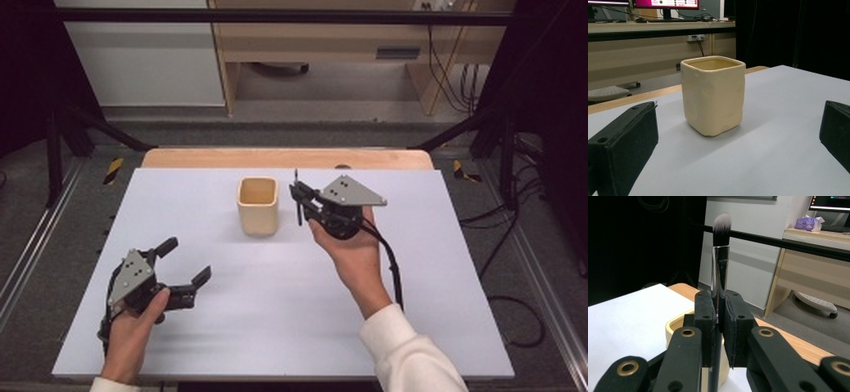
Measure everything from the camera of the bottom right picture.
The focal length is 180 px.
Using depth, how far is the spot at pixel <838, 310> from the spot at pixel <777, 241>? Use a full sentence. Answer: As the crow flies, the spot at pixel <838, 310> to the spot at pixel <777, 241> is 1.25 m.
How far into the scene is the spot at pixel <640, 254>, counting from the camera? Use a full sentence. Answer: The estimated depth of the spot at pixel <640, 254> from the camera is 1.46 m.
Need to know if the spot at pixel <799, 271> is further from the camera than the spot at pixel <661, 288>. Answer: yes
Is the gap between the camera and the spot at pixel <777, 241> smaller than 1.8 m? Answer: yes
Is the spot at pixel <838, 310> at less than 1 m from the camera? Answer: no
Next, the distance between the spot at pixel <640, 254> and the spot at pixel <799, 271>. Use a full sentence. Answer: Going straight from the spot at pixel <640, 254> to the spot at pixel <799, 271> covers 1.26 m.
